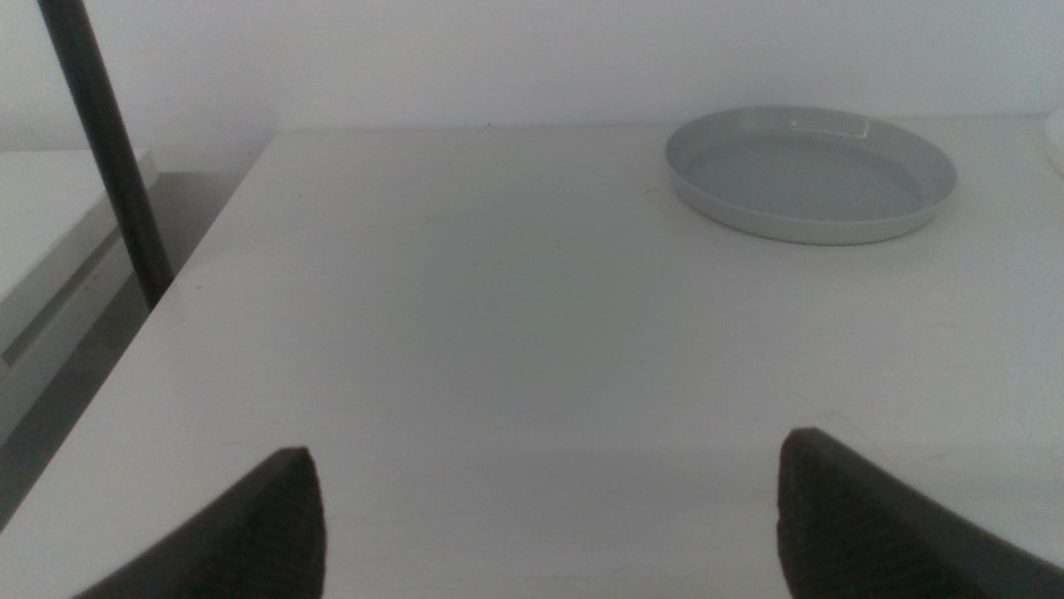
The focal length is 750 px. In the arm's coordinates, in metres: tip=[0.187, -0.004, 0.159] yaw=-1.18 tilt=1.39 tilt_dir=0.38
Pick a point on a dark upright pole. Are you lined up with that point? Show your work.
Dark upright pole: pixel (107, 150)
Going straight down, the gripper lands: below the image
Offset right in the image ≈ -0.223 m
Offset up in the image ≈ 0.296 m
Image right, in the arm's axes = (cos(yaw), sin(yaw)) = (cos(-1.18), sin(-1.18)) = (0.381, -0.925)
Image up, in the arm's axes = (-sin(yaw), cos(yaw)) = (0.925, 0.381)
Move = offset right * image right + offset up * image up = -0.223 * (0.381, -0.925) + 0.296 * (0.925, 0.381) = (0.189, 0.319) m
Target = tip + move = (0.187, -0.004) + (0.189, 0.319) = (0.376, 0.315) m
Length of the move = sqrt(0.189^2 + 0.319^2) = 0.371 m
Lined up (within 0.02 m)? 0.371 >= 0.02, so no
